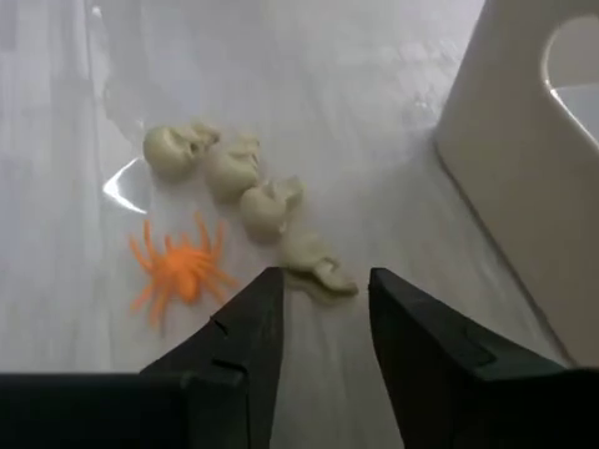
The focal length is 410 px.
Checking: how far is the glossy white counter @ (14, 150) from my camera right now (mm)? The glossy white counter @ (14, 150) sits about 131mm away.
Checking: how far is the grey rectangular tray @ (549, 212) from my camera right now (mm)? The grey rectangular tray @ (549, 212) sits about 107mm away.
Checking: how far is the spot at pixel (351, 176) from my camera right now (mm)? The spot at pixel (351, 176) sits about 141mm away.
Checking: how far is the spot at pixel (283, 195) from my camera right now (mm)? The spot at pixel (283, 195) sits about 126mm away.
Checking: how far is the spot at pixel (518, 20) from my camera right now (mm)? The spot at pixel (518, 20) sits about 100mm away.
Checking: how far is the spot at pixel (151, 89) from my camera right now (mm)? The spot at pixel (151, 89) sits about 152mm away.
